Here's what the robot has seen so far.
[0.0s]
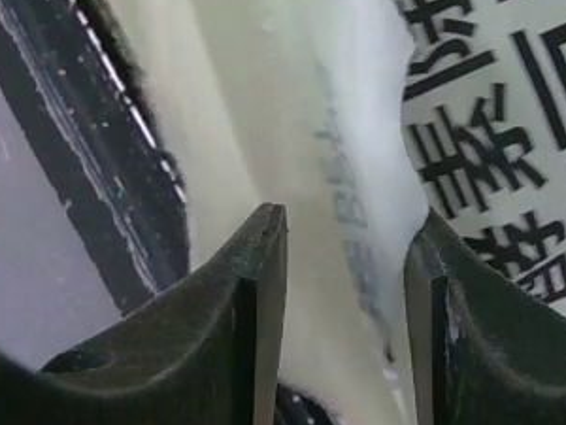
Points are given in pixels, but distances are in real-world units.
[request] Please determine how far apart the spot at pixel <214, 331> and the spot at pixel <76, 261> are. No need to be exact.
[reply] around 47 cm
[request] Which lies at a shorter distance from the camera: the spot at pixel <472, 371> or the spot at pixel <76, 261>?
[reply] the spot at pixel <472, 371>
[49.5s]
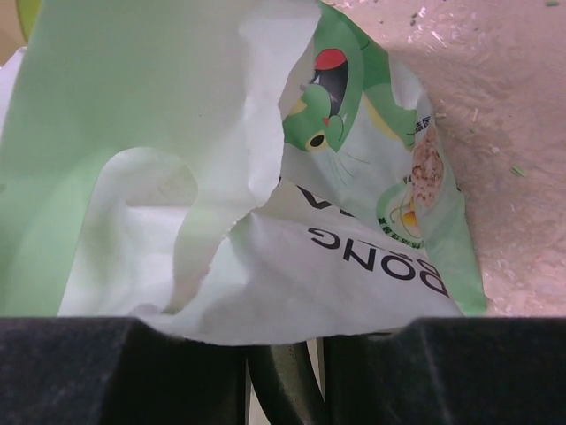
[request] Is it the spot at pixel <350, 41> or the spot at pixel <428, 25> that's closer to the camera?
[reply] the spot at pixel <350, 41>
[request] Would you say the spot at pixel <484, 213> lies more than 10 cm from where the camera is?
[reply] yes
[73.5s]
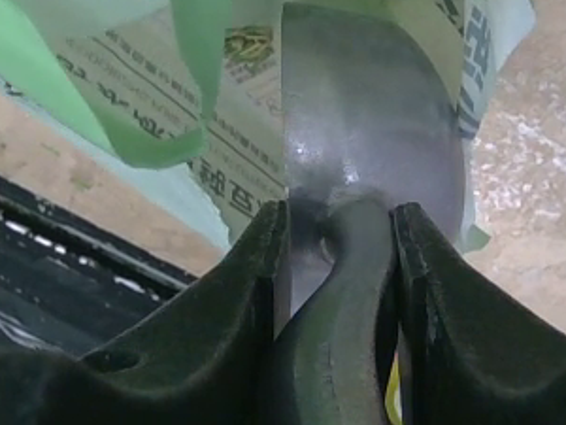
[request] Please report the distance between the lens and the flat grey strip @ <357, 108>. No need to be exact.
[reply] around 14 cm
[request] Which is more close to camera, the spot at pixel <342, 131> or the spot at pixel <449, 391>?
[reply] the spot at pixel <449, 391>
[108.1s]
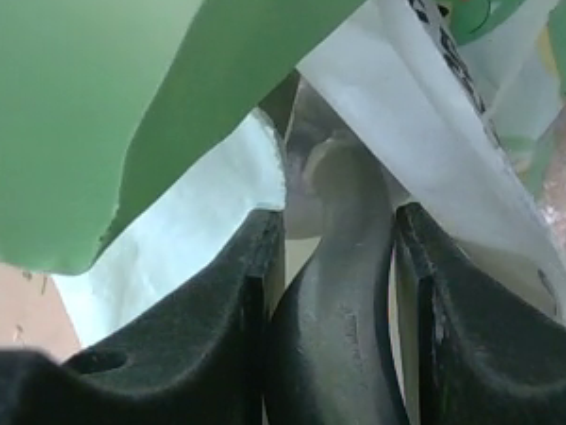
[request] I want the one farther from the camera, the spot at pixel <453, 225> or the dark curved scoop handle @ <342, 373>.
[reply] the spot at pixel <453, 225>
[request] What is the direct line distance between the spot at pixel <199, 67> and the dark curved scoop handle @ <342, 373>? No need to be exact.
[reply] around 5 cm
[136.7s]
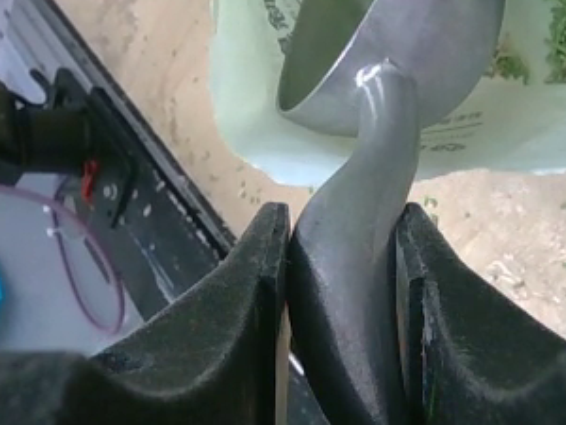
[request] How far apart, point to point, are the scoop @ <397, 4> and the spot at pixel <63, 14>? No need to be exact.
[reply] around 74 cm
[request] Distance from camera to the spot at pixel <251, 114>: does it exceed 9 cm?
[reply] yes
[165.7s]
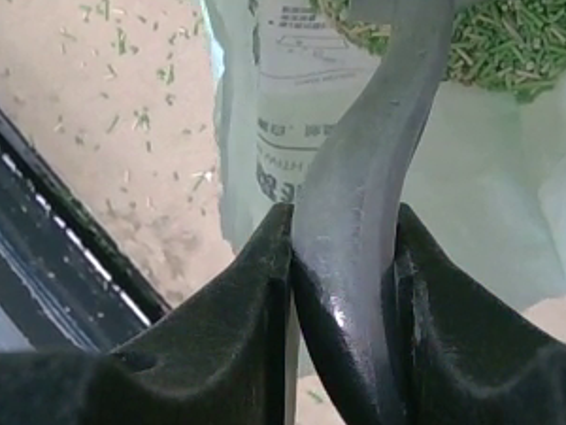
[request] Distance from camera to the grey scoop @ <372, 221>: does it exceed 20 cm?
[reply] no
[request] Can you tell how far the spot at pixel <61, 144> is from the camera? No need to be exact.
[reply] around 49 cm
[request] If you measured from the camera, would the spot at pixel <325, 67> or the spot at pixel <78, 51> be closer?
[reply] the spot at pixel <325, 67>
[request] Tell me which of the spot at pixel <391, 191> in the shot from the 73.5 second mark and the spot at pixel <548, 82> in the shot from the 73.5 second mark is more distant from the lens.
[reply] the spot at pixel <548, 82> in the shot from the 73.5 second mark
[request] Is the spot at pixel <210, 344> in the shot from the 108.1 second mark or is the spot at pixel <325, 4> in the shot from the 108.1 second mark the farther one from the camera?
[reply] the spot at pixel <325, 4> in the shot from the 108.1 second mark
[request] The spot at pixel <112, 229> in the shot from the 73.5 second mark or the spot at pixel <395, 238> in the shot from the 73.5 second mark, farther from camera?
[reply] the spot at pixel <112, 229> in the shot from the 73.5 second mark
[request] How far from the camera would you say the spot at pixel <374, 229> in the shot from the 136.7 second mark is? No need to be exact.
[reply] around 13 cm
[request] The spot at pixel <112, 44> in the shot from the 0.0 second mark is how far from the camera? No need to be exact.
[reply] around 45 cm
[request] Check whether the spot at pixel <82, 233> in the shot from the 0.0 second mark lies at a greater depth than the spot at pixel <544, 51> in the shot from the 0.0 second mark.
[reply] yes
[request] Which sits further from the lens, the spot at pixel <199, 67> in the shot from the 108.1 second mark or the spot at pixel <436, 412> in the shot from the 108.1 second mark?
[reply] the spot at pixel <199, 67> in the shot from the 108.1 second mark
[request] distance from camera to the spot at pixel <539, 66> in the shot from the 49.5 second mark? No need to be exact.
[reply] around 17 cm
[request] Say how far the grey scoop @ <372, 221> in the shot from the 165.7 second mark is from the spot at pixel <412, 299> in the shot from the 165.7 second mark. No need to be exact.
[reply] around 2 cm
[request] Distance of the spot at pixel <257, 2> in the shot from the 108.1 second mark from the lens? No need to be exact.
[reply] around 11 cm
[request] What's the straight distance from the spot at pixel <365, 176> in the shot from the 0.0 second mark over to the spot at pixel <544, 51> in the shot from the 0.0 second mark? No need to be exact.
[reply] around 5 cm
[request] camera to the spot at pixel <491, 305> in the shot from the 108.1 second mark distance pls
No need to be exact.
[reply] around 9 cm
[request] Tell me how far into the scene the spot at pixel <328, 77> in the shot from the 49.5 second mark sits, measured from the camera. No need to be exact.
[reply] around 16 cm
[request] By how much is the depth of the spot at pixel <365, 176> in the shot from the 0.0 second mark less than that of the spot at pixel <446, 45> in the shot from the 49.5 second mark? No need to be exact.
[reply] 4 cm
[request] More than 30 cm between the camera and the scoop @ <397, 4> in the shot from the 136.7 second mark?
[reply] no
